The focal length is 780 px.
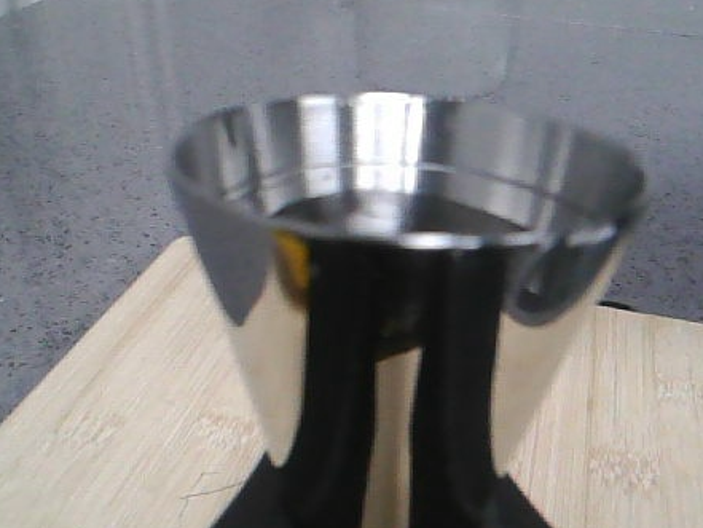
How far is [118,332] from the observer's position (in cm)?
28.8

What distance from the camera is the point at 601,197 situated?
93mm

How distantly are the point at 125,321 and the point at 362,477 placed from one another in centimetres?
23.6

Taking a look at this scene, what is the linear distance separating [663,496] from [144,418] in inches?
6.26

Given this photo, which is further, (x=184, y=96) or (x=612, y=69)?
(x=612, y=69)

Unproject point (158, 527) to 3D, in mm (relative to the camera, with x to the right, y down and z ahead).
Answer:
(-52, 71, 217)

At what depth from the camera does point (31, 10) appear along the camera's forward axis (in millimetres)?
674

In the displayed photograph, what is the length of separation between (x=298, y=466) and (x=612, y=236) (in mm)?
37

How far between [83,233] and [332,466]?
0.332 metres

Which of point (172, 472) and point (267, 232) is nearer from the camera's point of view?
point (267, 232)

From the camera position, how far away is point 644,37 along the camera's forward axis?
657 millimetres

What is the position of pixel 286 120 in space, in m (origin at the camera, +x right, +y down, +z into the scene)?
(-0.008, -0.018, 0.100)

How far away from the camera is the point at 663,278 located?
1.160ft

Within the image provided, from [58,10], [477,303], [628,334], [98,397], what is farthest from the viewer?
[58,10]

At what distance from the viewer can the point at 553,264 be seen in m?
0.061

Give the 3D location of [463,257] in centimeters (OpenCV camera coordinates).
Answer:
(0.8, 0.0, 5.7)

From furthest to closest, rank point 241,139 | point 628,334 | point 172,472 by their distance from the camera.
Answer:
point 628,334 → point 172,472 → point 241,139

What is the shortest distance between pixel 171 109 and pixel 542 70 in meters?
0.273

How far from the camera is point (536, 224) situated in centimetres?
9.8

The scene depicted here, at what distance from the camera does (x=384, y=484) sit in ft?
0.242

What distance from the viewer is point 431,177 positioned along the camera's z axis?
0.104 metres

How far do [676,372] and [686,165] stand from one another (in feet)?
0.726
